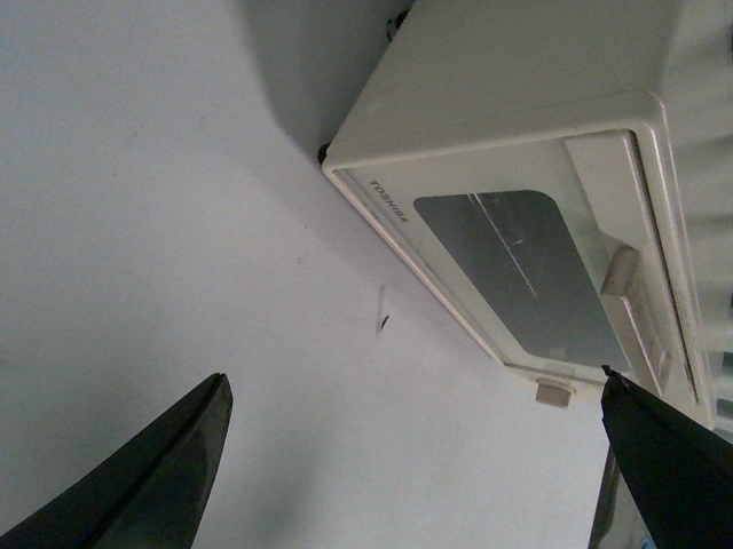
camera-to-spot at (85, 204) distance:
21.1 centimetres
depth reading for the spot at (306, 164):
30.6 centimetres
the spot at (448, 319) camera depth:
43.9 centimetres
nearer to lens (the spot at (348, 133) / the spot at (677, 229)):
the spot at (677, 229)
